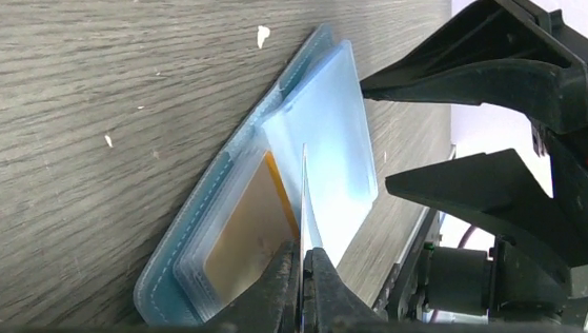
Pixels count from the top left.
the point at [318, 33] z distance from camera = 22 cm.
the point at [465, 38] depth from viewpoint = 21 cm.
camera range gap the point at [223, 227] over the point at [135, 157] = 3 cm.
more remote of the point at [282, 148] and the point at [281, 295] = The point at [282, 148].
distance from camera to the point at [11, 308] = 9 cm.
